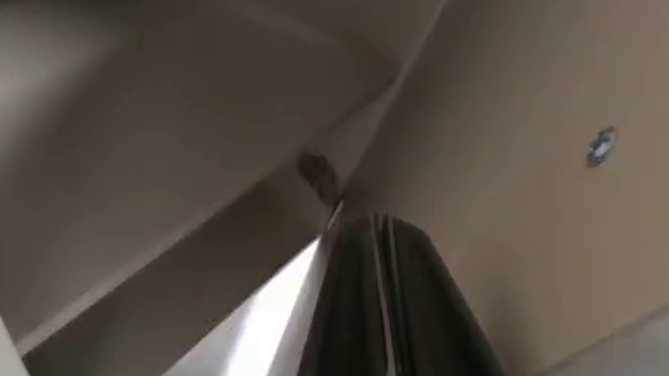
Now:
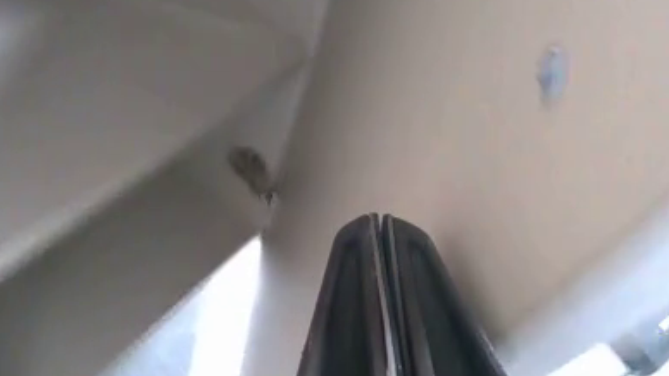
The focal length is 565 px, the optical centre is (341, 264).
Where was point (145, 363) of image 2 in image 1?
[198, 356]
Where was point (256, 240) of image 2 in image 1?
[315, 243]
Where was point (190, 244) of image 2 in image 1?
[254, 246]
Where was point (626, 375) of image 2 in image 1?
out of view
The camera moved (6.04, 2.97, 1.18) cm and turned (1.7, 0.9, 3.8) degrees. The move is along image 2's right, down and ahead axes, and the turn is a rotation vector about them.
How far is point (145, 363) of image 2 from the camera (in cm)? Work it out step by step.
In image 1: (198, 356)
Lens distortion: small
Corrected for the turn = (198, 356) rotated by (-1.7, -0.9, -3.8) degrees = (195, 383)
Disparity in x = 195 - 145 = 50 px
Pixels from centre = 195 - 341 = -146 px
Depth = (focal length × move right - pixels from centre × move ahead) / disparity = (565 × 6.04 - (-146) × 1.18) / 50 = (3412.6 - (-172.28)) / 50 = 3584.88 / 50 = 71.7 cm
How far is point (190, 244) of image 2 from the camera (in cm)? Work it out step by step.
In image 1: (254, 246)
Lens distortion: small
Corrected for the turn = (254, 246) rotated by (-1.7, -0.9, -3.8) degrees = (244, 269)
Disparity in x = 244 - 190 = 54 px
Pixels from centre = 244 - 341 = -97 px
Depth = (focal length × move right - pixels from centre × move ahead) / disparity = (565 × 6.04 - (-97) × 1.18) / 54 = (3412.6 - (-114.46)) / 54 = 3527.06 / 54 = 65.3 cm
